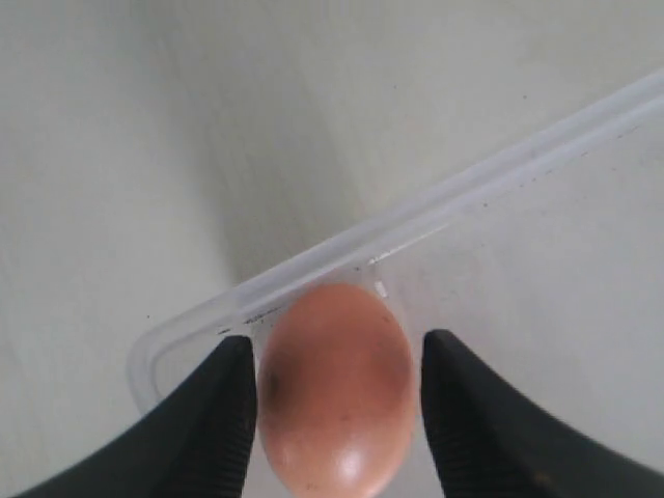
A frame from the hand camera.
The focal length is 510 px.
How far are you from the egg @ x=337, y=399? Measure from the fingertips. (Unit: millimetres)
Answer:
8 mm
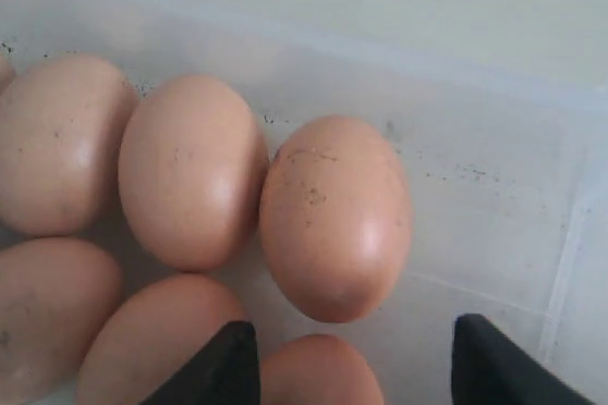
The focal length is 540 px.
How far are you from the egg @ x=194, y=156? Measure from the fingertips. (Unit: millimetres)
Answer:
65 mm
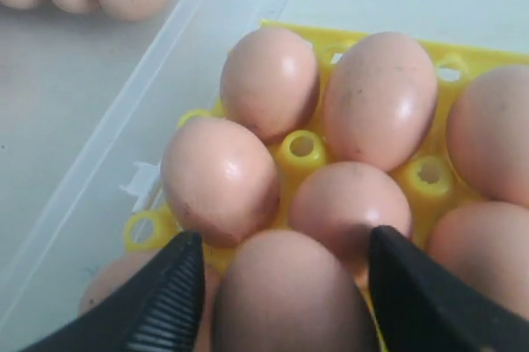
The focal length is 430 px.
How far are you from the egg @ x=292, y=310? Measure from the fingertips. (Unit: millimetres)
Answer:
26 mm
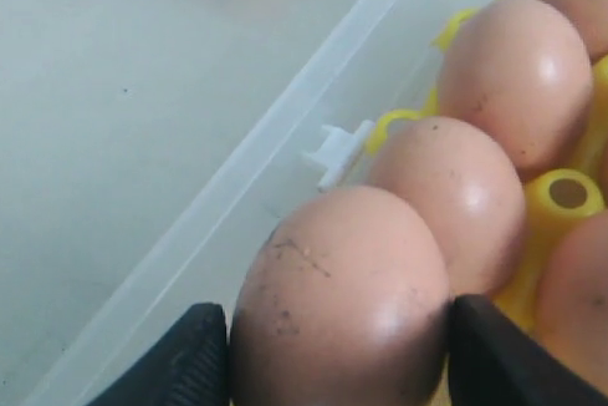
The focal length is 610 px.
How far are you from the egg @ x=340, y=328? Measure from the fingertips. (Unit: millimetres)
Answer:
23 mm
